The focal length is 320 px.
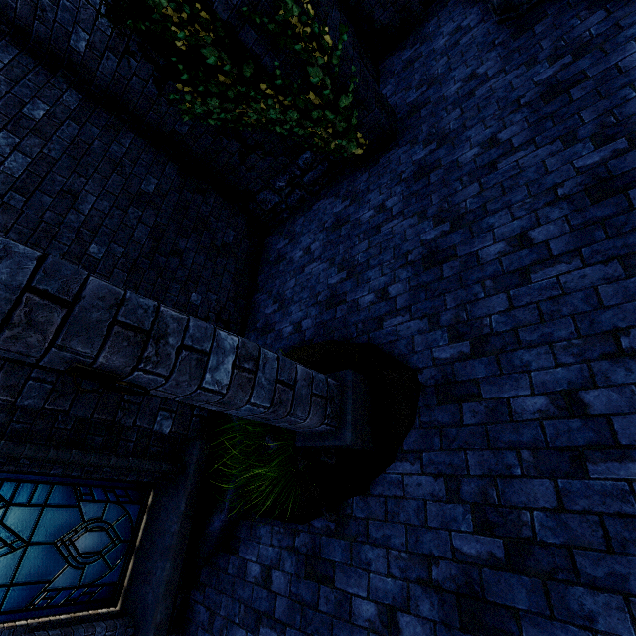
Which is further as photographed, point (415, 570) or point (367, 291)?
point (367, 291)

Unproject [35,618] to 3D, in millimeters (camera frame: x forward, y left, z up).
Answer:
(3340, 2969, -3157)

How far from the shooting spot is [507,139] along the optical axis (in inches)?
139

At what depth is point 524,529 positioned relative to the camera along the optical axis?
2.12m

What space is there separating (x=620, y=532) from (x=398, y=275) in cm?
276

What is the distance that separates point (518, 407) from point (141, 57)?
6395mm

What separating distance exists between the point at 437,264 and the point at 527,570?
264 cm

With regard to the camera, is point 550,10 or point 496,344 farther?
point 550,10

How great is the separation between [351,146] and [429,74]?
174 centimetres

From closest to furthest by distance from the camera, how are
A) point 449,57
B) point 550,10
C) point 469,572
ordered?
point 469,572
point 550,10
point 449,57

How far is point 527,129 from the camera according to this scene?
3.40 metres

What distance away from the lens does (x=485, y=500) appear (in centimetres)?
233

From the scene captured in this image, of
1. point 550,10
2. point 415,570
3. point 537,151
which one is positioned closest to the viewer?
point 415,570

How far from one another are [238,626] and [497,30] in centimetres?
806

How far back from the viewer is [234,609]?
3508 millimetres

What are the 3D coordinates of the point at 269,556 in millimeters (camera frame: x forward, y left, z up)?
(3467, 525, -2595)

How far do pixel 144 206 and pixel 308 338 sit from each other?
3.44 meters

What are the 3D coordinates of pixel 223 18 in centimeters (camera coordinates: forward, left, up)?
(392, 117, 370)

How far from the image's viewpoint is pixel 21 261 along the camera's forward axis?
155 centimetres

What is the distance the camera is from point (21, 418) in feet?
11.2

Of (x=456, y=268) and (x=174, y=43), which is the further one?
(x=174, y=43)

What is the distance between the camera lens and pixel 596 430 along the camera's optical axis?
6.79ft

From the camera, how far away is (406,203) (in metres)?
4.26
